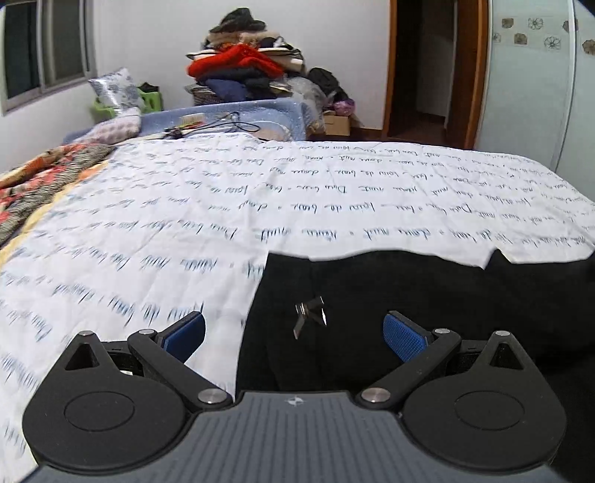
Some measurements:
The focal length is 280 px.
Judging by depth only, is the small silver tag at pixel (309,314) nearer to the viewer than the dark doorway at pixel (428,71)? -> yes
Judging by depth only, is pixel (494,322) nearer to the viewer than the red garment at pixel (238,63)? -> yes
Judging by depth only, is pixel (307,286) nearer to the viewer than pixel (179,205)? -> yes
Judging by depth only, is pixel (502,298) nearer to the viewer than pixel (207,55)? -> yes
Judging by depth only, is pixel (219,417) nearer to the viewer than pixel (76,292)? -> yes
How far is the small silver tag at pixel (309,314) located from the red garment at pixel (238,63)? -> ~1.971 m
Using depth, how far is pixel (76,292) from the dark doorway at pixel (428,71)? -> ~4.161 m
